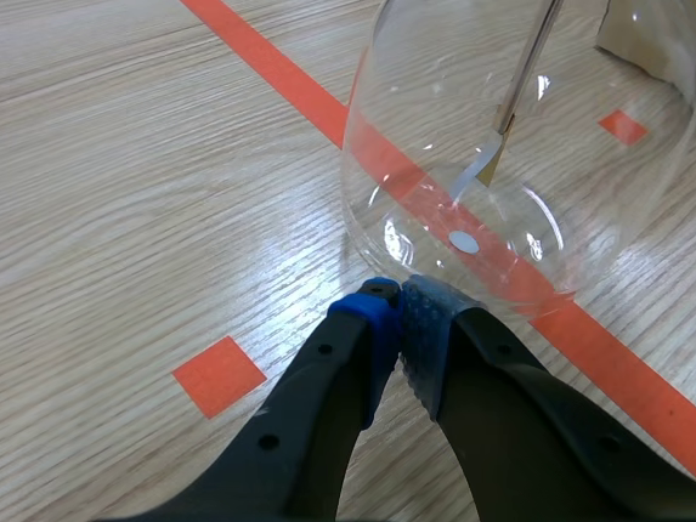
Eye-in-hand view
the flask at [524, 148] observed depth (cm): 20.6
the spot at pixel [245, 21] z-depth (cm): 25.9
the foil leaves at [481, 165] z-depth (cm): 19.3
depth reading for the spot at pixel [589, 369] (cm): 14.3
